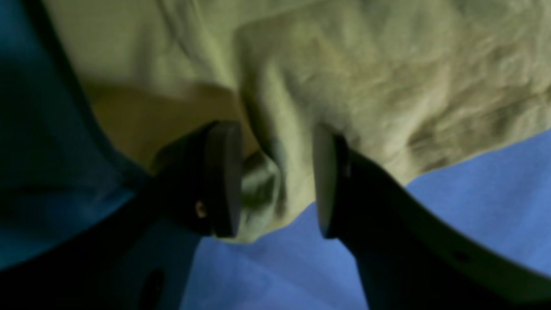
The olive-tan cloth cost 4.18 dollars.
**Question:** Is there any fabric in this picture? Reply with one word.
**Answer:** Yes

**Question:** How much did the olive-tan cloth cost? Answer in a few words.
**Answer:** 4.18 dollars

**Question:** Estimate the distance between the camera and the point seen at (363,78).
**Answer:** Close to 135mm.

**Question:** What depth would a depth sensor at the camera report for pixel (44,89)?
**Answer:** 113mm.

**Question:** How far off is pixel (164,244) from the point seen at (363,78)?
**Answer:** approx 116mm

**Question:** what depth is pixel (88,140) at
**Answer:** About 122mm from the camera.

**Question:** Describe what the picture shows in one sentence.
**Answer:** Dark gripper fingers reach toward a crumpled olive-tan cloth lying on a blue surface, with dark teal material along the left side.

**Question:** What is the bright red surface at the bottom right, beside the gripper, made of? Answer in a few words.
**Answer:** That surface is blue, not red.

